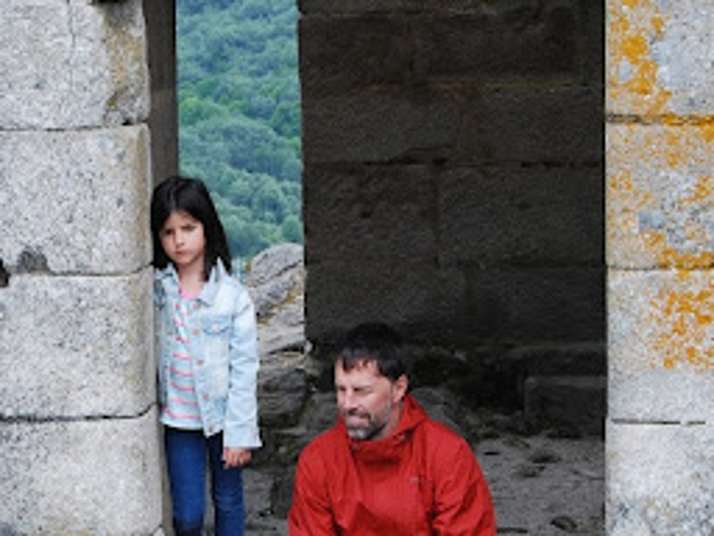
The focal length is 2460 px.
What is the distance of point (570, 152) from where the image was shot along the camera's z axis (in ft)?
32.4

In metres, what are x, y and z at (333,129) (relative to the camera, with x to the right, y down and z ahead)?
(-0.10, -0.56, 9.99)

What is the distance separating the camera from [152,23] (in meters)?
6.60

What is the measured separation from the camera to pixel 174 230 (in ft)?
20.8

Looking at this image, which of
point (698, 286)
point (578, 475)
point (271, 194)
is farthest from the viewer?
point (271, 194)

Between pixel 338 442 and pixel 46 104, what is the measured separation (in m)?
1.14

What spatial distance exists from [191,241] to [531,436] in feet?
10.7

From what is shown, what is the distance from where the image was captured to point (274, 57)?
20.9 metres

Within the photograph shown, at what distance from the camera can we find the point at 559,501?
27.6ft

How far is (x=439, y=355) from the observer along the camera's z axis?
9.83 meters

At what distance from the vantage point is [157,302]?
21.2ft

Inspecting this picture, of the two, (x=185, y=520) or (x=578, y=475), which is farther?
(x=578, y=475)

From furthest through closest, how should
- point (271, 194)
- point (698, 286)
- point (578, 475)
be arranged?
point (271, 194), point (578, 475), point (698, 286)

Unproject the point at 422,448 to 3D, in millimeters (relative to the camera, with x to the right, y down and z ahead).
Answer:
(165, 454, 6213)

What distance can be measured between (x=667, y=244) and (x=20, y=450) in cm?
169

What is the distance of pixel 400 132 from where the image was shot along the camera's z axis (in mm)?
9966

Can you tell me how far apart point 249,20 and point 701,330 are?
15.9 m

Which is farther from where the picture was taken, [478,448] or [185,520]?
[478,448]

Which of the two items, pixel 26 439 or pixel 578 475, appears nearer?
pixel 26 439

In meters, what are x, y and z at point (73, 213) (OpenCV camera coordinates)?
(-0.70, -0.13, 6.07)

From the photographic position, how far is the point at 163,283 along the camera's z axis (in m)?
6.43

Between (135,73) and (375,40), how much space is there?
3890mm

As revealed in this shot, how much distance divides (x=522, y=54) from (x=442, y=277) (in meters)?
0.95
